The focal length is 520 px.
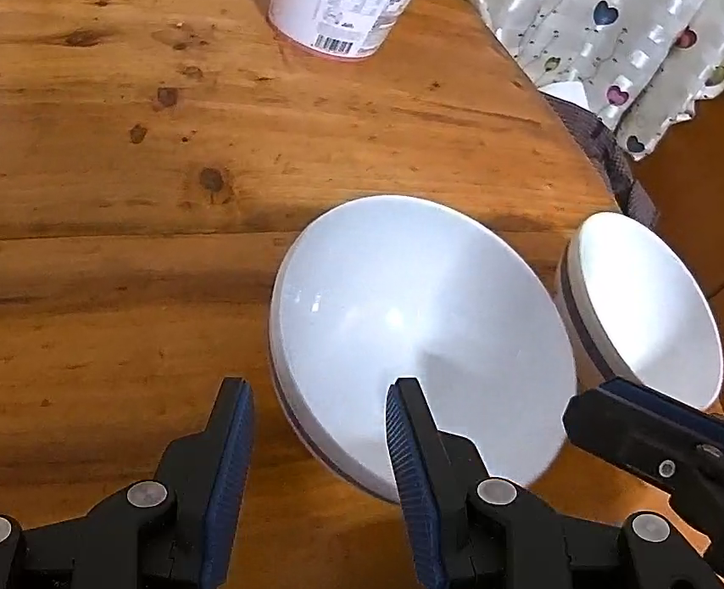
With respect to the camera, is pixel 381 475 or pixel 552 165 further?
pixel 552 165

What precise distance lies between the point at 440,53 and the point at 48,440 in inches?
15.92

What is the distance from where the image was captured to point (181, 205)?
22.4 cm

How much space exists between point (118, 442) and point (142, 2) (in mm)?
297

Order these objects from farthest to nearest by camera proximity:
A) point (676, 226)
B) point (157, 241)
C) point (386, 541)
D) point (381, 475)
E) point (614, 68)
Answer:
point (676, 226), point (614, 68), point (157, 241), point (386, 541), point (381, 475)

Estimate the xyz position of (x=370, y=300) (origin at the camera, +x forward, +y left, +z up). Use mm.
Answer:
(177, -3, -2)

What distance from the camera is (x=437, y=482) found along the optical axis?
8.5cm

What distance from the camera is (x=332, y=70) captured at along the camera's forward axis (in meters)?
0.328

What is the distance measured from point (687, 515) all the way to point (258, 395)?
153 millimetres

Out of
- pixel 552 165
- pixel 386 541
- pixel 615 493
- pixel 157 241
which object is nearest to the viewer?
pixel 386 541

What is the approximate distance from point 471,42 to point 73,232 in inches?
15.95

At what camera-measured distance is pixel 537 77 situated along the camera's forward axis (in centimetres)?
83.9

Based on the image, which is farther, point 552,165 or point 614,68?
point 614,68

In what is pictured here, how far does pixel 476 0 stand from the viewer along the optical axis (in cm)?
50.6

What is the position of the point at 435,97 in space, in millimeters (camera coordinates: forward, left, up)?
(360, -56, 143)

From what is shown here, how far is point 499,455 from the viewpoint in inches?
6.41

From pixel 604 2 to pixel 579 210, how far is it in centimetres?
60.1

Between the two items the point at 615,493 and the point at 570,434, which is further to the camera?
the point at 615,493

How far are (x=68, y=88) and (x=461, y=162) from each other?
24.3 centimetres

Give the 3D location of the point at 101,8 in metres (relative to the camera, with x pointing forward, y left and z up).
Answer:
(0.278, 0.172, 0.191)

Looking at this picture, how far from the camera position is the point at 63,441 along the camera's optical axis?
15.4 centimetres

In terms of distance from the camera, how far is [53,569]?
0.203ft

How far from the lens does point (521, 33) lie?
64.9cm
